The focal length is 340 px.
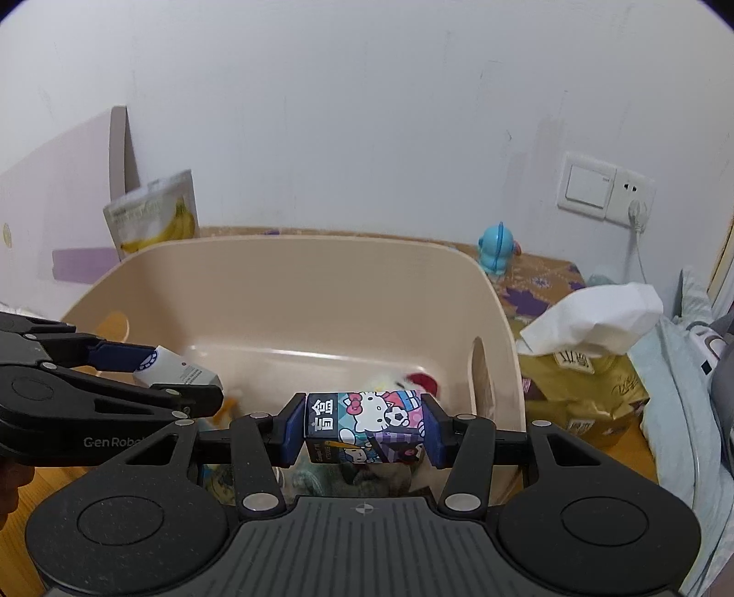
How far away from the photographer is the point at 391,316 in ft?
0.89

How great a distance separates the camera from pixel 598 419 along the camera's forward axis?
191 mm

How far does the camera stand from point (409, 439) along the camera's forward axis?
4.64 inches

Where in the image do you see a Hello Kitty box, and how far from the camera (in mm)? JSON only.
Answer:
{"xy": [364, 420], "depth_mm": 122}

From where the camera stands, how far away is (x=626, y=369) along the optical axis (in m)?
0.20

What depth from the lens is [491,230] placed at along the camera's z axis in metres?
0.41

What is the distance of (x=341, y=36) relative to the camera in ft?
1.15

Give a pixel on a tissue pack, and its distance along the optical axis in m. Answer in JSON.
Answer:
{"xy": [592, 363], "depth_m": 0.213}

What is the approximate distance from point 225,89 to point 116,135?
0.26 meters

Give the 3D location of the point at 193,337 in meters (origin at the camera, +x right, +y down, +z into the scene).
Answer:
(-0.171, 0.014, 0.312)

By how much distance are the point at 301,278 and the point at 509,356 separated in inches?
6.65

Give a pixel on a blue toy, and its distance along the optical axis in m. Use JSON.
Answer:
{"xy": [497, 248], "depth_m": 0.406}

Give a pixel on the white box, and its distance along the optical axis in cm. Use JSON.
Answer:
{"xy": [176, 367], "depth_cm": 18.8}

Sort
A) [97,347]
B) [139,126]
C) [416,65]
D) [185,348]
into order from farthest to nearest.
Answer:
[139,126], [416,65], [185,348], [97,347]

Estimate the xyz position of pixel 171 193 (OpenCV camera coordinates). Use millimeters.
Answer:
(-241, -162, 356)

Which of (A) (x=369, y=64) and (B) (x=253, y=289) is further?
(A) (x=369, y=64)

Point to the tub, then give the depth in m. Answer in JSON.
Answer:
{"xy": [284, 298], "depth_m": 0.273}

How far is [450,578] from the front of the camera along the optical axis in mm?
39

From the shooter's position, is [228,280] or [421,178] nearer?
[228,280]

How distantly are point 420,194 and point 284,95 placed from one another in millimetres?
260

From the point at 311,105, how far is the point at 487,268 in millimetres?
347

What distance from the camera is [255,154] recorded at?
48.8 centimetres
